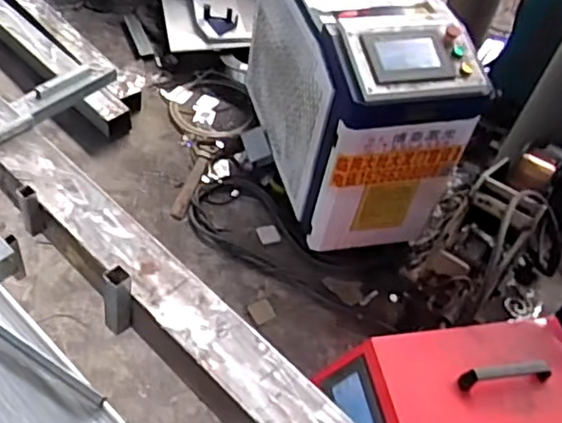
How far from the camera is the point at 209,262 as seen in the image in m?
1.822

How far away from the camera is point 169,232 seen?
6.117ft

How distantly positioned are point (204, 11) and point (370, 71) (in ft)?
4.009

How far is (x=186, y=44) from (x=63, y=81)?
1.083m

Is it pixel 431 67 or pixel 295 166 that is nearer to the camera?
pixel 431 67

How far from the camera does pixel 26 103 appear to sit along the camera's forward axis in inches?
49.64

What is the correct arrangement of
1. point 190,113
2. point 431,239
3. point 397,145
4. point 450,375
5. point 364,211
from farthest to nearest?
point 190,113
point 431,239
point 364,211
point 397,145
point 450,375

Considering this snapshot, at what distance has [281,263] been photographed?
1.880 metres

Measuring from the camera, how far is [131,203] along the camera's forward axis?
191.3cm

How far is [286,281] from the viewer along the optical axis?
6.052 ft

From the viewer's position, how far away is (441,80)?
56.07 inches

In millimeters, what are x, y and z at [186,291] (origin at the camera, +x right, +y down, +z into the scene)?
(-144, 122, 913)

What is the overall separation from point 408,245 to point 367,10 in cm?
72.5

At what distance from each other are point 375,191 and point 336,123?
25.8cm

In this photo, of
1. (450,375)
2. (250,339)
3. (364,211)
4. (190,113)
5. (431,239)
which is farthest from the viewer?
(190,113)

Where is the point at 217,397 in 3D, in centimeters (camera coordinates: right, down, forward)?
(-9.2, 26.6, 86.8)

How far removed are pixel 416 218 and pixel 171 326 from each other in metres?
1.103

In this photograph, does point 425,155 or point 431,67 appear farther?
point 425,155

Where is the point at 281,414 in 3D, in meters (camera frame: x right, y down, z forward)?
(-0.001, 0.273, 0.825)

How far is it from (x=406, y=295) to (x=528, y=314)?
0.423 metres

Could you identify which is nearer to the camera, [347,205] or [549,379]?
[549,379]

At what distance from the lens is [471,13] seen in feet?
7.862

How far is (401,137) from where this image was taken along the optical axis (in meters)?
1.533
